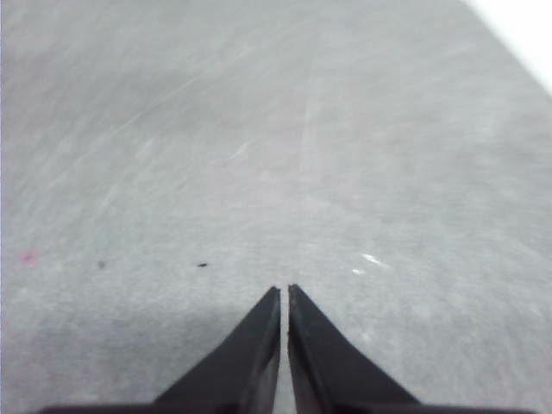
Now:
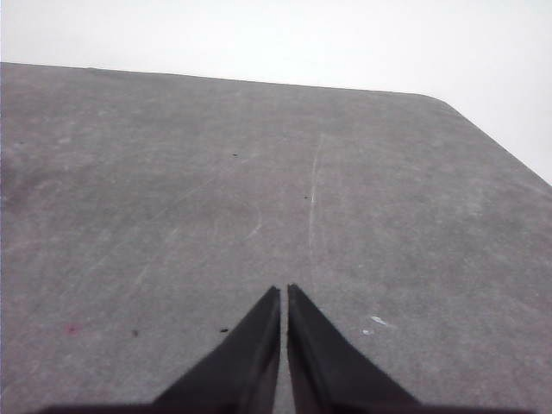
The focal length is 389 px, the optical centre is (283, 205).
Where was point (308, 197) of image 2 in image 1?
[303, 112]
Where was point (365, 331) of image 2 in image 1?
[355, 270]
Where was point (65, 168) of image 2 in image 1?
[17, 57]
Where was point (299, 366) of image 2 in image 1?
on the gripper
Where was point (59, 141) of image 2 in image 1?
[10, 22]
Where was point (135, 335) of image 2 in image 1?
[101, 268]
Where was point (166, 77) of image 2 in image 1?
out of view
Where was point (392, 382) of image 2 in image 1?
on the gripper
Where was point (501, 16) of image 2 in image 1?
out of view
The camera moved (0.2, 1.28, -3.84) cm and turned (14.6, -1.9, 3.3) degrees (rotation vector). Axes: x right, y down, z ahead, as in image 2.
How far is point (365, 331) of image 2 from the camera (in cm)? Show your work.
Same point in image 1: (355, 270)
Lens distortion: small
With the camera's turn undone = (355, 270) rotated by (-14.6, 1.9, -3.3) degrees = (382, 375)
Disparity in y = 375 - 331 = 44 px
Pixels from centre = 375 - 205 = 170 px
Depth = (focal length * move down - pixels from centre * move ahead) / disparity = (389 * 1.28 - 170 * (-3.84)) / 44 = (497.92 - (-652.8)) / 44 = 1150.72 / 44 = 26.2 cm
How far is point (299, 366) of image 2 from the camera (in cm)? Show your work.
Same point in image 1: it moves with the camera, so can't triangulate
Depth: about 9.2 cm
